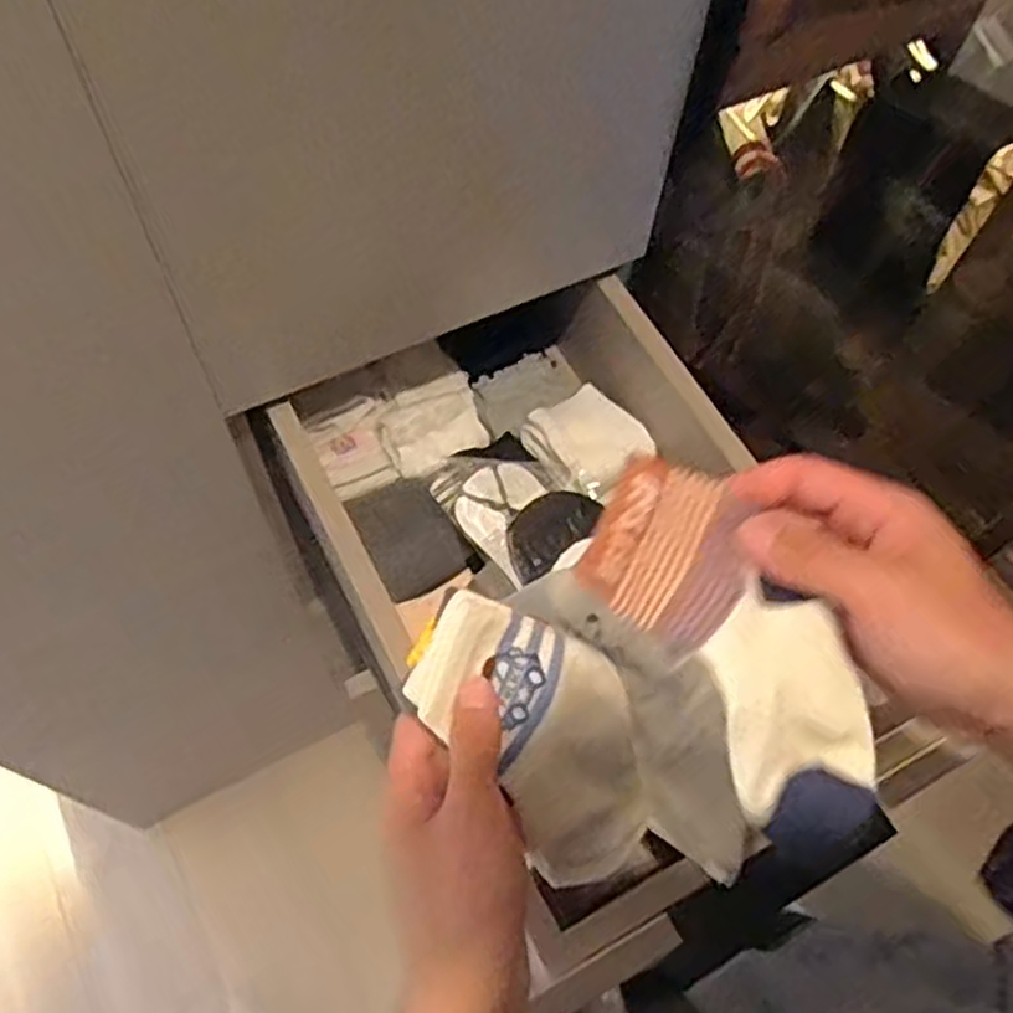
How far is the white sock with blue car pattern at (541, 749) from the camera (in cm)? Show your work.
Edge pixels: (443, 602), (640, 854)
True span: about 15.3 cm
Span in the image = sqrt((640 - 443)^2 + (854 - 602)^2) = 320 px
Focal length: about 900 px
Distance from the camera = focal length * true span / span in the image = 900 * 15.3 / 320 = 43.0 cm
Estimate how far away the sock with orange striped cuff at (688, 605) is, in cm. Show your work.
Edge pixels: (641, 457), (865, 790)
True span: about 15.9 cm
Span in the image = sqrt((865 - 641)^2 + (790 - 457)^2) = 401 px
Distance from the camera = focal length * true span / span in the image = 900 * 15.9 / 401 = 35.7 cm
